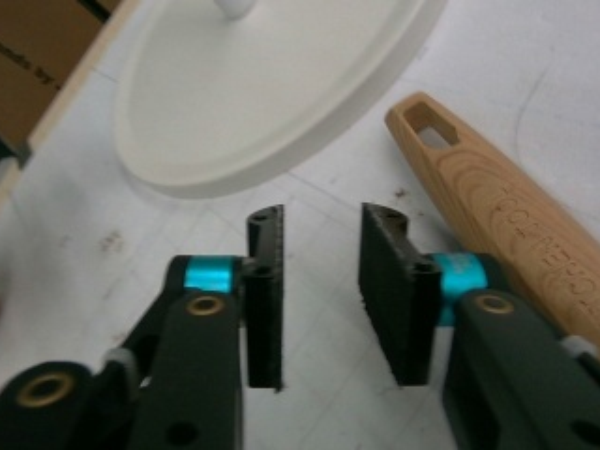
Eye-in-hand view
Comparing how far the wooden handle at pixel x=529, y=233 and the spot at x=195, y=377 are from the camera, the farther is the wooden handle at pixel x=529, y=233.
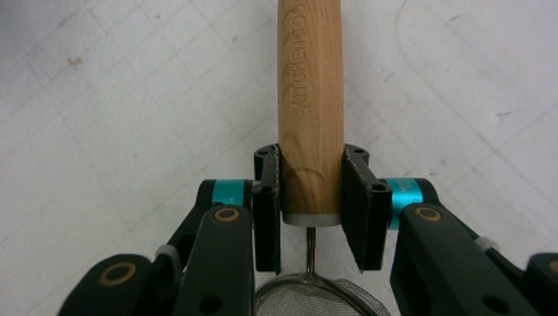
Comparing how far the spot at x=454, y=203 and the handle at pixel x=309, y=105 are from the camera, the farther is the spot at x=454, y=203.
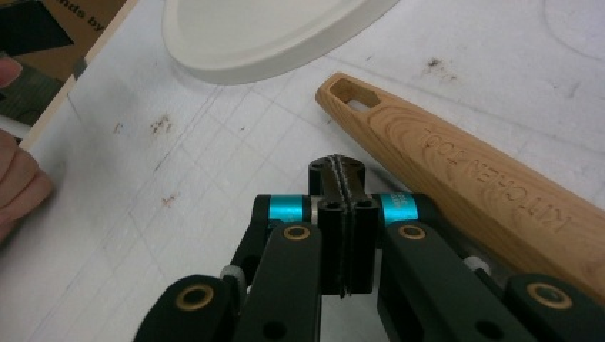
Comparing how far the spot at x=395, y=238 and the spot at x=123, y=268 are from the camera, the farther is the spot at x=123, y=268.
